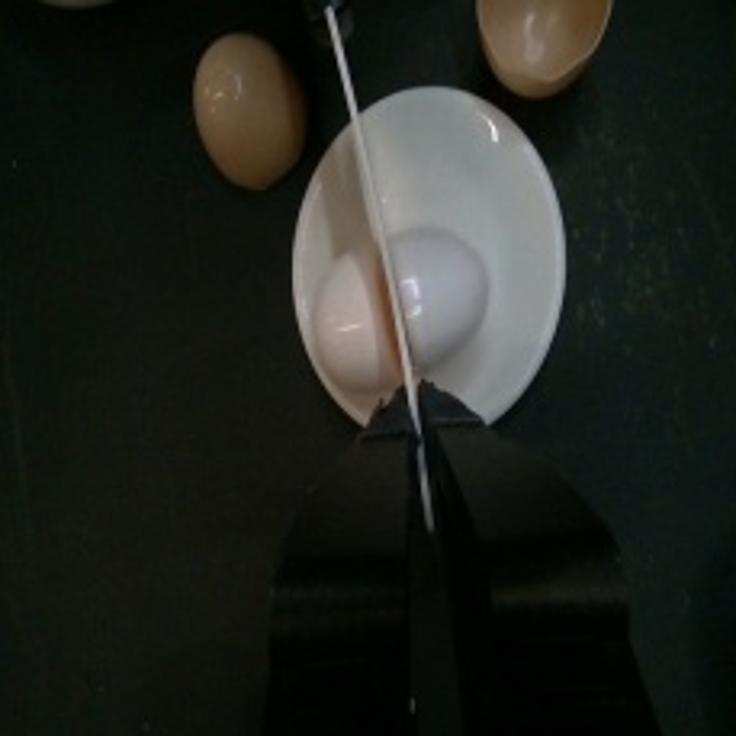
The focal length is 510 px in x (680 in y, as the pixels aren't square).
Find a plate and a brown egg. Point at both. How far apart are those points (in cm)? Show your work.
Plate: at (438, 159), depth ≈ 19.0 cm
Brown egg: at (252, 107), depth ≈ 18.7 cm
Offset across the image ≈ 7.1 cm
Depth offset = 19.0 - 18.7 = 0.3 cm
Distance = √(offset across the image² + depth offset²) = √(7.1² + 0.3²) = 7.1 cm
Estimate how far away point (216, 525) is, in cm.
20.0
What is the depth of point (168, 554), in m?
0.203
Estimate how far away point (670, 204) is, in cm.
18.3
